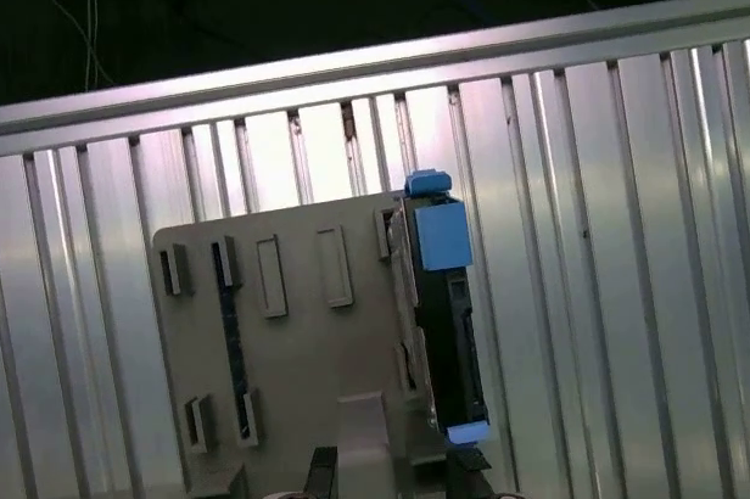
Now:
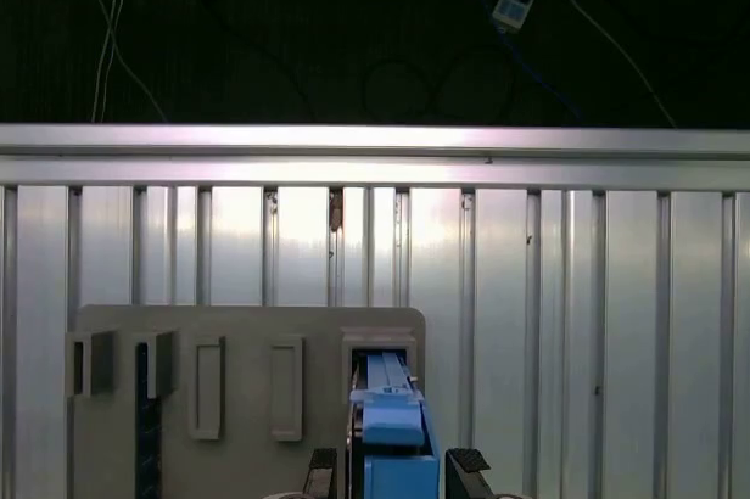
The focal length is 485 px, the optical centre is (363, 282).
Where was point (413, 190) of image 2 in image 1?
[408, 94]
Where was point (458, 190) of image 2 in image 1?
[444, 88]
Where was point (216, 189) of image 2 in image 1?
[248, 119]
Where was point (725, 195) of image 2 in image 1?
[662, 57]
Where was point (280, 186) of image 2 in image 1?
[300, 108]
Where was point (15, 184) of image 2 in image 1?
[84, 143]
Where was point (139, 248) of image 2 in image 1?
[193, 179]
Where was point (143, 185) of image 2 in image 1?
[187, 127]
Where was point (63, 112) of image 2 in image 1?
hidden
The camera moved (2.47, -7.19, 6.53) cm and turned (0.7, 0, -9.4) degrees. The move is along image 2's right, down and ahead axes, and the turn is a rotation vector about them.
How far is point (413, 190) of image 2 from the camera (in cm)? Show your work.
In image 1: (408, 94)
Lens distortion: small
Without the rotation = (408, 94) rotated by (-0.7, 0, 9.4) degrees = (437, 111)
Parallax in y = 111 − 190 = -79 px
Pixels from centre = 111 − 282 = -171 px
Depth = (focal length × move down − pixels from centre × move ahead) / parallax = (485 × (-7.19) − (-171) × 6.53) / (-79) = (-3487.15 − (-1116.63)) / (-79) = -2370.52 / (-79) = 30.0 cm
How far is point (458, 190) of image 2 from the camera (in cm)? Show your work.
In image 1: (444, 88)
Lens distortion: small
Without the rotation = (444, 88) rotated by (-0.7, 0, 9.4) degrees = (474, 111)
Parallax in y = 111 − 190 = -79 px
Pixels from centre = 111 − 282 = -171 px
Depth = (focal length × move down − pixels from centre × move ahead) / parallax = (485 × (-7.19) − (-171) × 6.53) / (-79) = (-3487.15 − (-1116.63)) / (-79) = -2370.52 / (-79) = 30.0 cm
